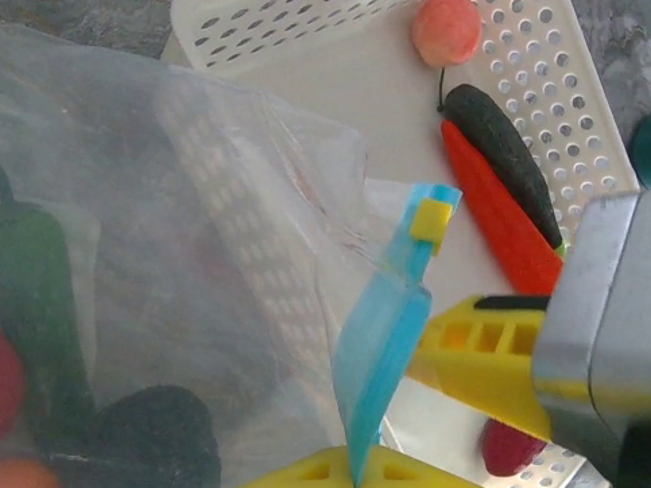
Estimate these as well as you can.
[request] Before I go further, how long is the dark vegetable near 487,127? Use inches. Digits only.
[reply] 4
